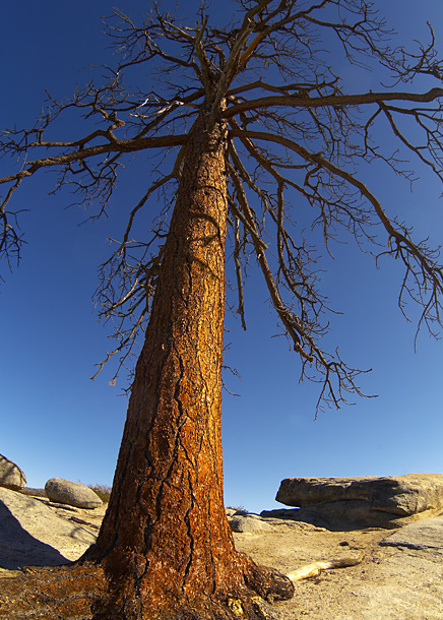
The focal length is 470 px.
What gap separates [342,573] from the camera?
5092 mm

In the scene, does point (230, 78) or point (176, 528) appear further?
point (230, 78)

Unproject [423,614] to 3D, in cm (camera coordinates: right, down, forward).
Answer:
(165, 249, 375)

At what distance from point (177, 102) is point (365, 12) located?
2.46 m

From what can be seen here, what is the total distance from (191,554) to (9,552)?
3.04 metres

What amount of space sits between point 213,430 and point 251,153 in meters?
3.93

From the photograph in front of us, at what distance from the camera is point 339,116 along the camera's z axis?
6211mm

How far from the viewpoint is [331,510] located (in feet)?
31.0

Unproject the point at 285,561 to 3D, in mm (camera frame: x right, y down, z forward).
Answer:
(806, 3181, 5888)

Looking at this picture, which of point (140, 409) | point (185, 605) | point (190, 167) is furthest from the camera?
point (190, 167)

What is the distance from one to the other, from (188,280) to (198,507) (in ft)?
6.31

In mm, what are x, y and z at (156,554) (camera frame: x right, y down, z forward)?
(-451, 1716, 3309)

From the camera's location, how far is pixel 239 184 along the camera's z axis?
6100 millimetres

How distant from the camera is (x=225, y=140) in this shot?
521 centimetres

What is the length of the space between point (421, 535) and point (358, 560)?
4.53ft

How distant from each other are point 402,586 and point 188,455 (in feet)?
8.64

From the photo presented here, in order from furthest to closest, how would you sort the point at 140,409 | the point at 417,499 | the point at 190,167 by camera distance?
the point at 417,499 > the point at 190,167 > the point at 140,409

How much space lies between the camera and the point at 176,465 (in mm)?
3611

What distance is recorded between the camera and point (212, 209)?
15.4 feet

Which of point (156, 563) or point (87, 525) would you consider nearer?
point (156, 563)

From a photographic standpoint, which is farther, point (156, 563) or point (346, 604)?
point (346, 604)

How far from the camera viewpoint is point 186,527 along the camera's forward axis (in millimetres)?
3454

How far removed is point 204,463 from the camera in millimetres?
3734
